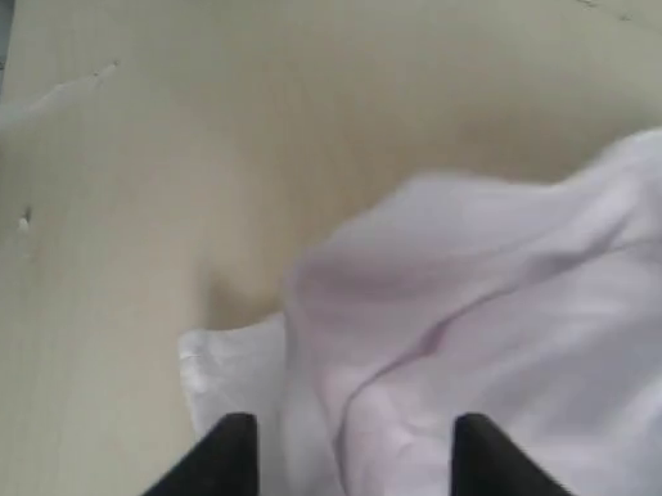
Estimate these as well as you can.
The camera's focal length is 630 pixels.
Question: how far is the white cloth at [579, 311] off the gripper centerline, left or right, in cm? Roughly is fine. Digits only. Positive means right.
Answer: 8

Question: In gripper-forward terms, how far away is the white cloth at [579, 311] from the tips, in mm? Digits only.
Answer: 111

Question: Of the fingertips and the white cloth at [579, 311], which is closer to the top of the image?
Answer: the white cloth at [579, 311]

